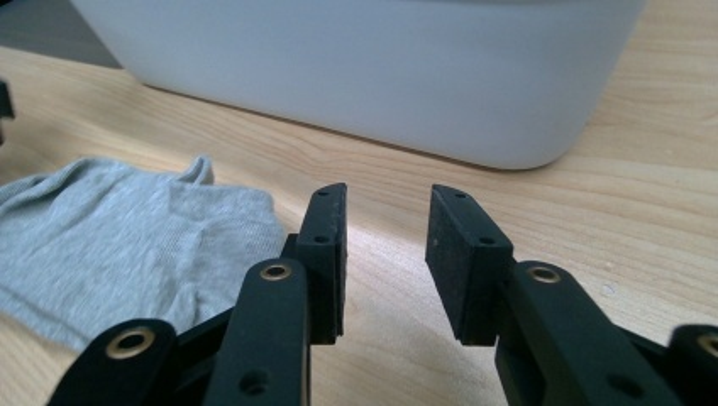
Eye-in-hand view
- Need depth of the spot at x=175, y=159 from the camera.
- Somewhere near 8.1 inches.
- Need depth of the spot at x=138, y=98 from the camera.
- Somewhere near 10.0 inches.
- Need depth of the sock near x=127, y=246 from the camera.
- Somewhere near 6.1 inches.
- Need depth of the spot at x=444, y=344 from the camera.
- Somewhere near 4.8 inches.
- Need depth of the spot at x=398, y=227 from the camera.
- Somewhere near 6.0 inches.
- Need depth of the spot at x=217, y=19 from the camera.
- Somewhere near 6.6 inches.
